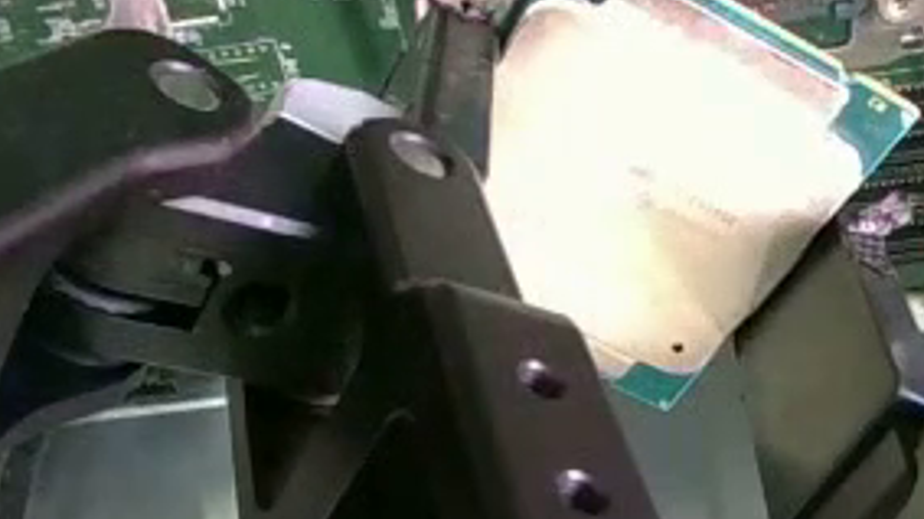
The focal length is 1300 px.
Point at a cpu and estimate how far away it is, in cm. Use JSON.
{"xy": [697, 177], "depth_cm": 14.6}
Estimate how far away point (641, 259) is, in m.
0.153
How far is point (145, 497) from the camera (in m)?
0.261
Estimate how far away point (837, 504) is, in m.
0.128
